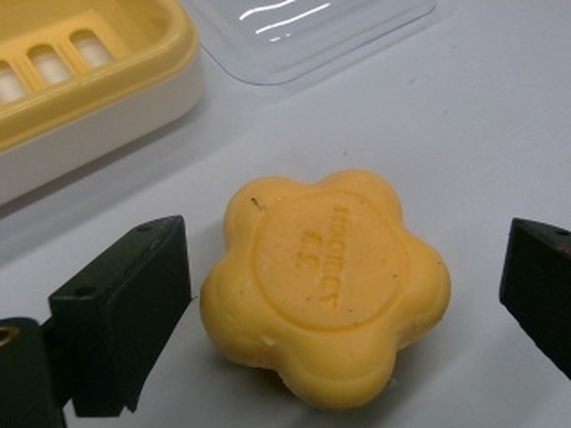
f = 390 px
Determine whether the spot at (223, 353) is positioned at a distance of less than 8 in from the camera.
yep
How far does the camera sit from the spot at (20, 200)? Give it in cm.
I'd say 14 cm.
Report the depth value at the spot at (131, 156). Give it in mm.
Approximately 149 mm.
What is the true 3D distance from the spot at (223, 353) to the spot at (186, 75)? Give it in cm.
Best guess: 9 cm.
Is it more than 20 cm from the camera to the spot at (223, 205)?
nope
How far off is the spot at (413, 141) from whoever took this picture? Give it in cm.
Depth: 16 cm.
